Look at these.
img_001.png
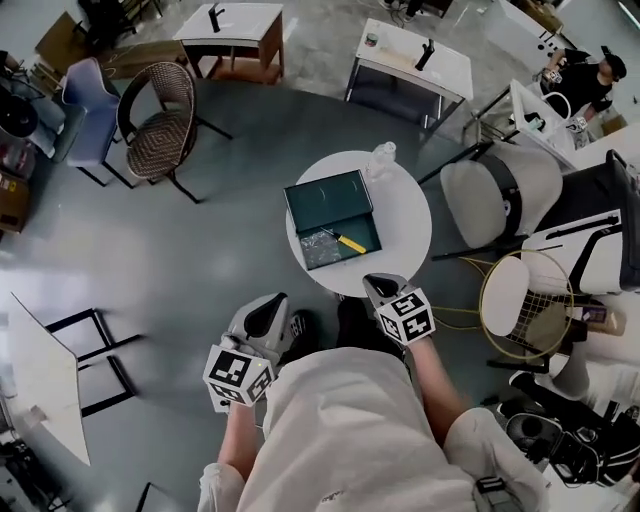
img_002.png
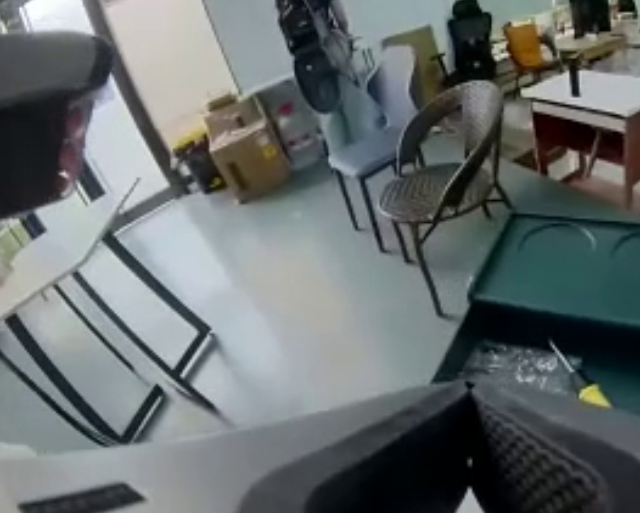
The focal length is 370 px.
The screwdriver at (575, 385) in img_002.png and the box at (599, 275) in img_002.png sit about 11 centimetres from each other.
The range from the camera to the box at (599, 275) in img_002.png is 28 centimetres.
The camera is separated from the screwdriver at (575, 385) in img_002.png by 27 centimetres.
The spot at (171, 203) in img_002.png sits 399 centimetres from the camera.
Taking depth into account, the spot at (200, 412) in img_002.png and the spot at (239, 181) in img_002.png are 201 centimetres apart.
